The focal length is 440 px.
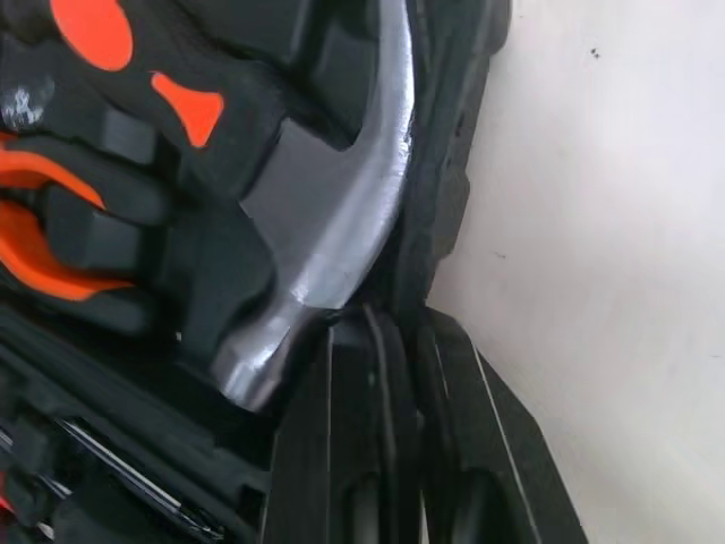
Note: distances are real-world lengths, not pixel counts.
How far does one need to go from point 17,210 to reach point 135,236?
2.07 inches

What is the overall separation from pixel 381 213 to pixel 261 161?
0.088 ft

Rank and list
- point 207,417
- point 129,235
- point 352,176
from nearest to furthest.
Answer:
point 352,176
point 207,417
point 129,235

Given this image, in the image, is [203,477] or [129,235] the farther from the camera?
[129,235]

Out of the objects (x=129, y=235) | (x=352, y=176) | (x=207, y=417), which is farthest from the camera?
(x=129, y=235)

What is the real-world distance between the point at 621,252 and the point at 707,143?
26 mm

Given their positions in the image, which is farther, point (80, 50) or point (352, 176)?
point (80, 50)

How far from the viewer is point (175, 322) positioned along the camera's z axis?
0.123 meters

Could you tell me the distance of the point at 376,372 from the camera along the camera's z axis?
2.76 inches

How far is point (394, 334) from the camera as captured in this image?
3.14 inches

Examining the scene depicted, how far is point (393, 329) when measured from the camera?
81mm

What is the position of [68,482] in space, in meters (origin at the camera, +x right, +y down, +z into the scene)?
(-0.092, 0.067, 0.139)

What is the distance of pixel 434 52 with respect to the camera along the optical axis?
75mm

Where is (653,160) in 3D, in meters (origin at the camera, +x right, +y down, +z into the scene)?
(0.059, -0.022, 0.090)

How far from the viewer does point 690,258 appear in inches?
3.49

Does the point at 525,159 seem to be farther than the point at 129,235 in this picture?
No

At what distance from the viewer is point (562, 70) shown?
9.4cm

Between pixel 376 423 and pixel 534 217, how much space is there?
6.0 centimetres

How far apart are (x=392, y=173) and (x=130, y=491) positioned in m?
0.116

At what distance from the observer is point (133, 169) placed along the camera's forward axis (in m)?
0.116

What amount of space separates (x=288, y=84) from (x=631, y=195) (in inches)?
2.91

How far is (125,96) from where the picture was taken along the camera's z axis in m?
0.106

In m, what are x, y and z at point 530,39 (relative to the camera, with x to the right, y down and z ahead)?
(0.036, -0.049, 0.095)
